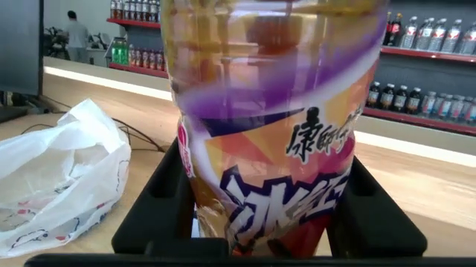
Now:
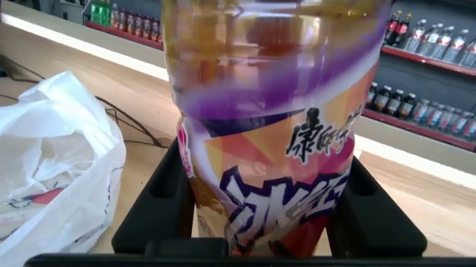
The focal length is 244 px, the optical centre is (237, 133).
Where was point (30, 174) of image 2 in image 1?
[67, 174]
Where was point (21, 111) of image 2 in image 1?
[60, 130]
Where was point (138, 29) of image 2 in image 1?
[152, 63]
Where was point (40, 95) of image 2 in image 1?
[71, 118]
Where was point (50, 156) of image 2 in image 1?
[80, 162]
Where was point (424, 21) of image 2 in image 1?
[415, 18]
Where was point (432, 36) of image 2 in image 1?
[425, 31]
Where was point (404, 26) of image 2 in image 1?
[396, 25]
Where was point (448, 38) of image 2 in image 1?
[443, 30]
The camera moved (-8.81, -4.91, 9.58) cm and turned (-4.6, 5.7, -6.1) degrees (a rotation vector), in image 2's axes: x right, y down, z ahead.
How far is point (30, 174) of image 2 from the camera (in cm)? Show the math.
Same point in image 1: (67, 174)
Lens distortion: small
Without the rotation = (67, 174) rotated by (4.6, -5.7, 6.1) degrees = (27, 136)
Disparity in y = 136 - 174 = -38 px
Pixels from centre = 136 - 133 = 3 px
Depth = (focal length × move down - pixels from centre × move ahead) / disparity = (244 × (-4.91) - 3 × 9.58) / (-38) = (-1198.04 - 28.74) / (-38) = -1226.78 / (-38) = 32.3 cm
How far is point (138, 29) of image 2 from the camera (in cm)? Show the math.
Same point in image 1: (152, 63)
Lens distortion: small
Without the rotation = (152, 63) rotated by (4.6, -5.7, 6.1) degrees = (130, 27)
Disparity in x = 130 - 138 = -8 px, too small to triangulate
Depth by eye ≈ 180.2 cm
